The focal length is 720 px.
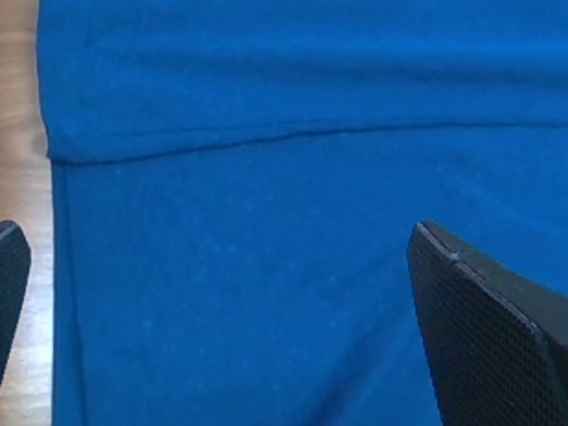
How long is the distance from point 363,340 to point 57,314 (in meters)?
0.13

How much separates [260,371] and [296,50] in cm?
15.0

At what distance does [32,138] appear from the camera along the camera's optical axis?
0.32m

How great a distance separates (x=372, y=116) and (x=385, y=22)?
5.1 centimetres

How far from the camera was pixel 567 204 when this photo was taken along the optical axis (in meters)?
0.35

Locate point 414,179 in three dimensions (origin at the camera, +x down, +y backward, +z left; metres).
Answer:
(-0.017, -0.345, -0.061)

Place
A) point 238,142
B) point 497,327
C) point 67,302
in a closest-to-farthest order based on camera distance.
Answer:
point 497,327, point 67,302, point 238,142

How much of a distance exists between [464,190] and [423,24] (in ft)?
0.28

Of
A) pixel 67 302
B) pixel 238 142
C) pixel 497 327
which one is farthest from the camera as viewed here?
pixel 238 142

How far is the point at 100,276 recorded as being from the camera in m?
0.31

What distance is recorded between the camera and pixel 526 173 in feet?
1.16

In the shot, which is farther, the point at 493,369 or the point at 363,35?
the point at 363,35

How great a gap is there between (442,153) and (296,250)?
86 millimetres

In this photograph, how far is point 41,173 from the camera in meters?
0.32

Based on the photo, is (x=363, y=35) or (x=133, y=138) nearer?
(x=133, y=138)

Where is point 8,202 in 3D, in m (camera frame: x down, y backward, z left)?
(-0.005, -0.316, 0.124)

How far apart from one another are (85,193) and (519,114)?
212mm

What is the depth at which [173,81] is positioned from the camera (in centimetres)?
33.2

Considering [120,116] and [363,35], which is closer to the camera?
[120,116]

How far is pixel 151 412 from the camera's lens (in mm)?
307

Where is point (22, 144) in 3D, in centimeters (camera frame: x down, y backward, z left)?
(-3.2, -32.2, 12.0)

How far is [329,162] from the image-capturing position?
0.34 m

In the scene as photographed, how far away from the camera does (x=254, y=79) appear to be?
33.8 cm
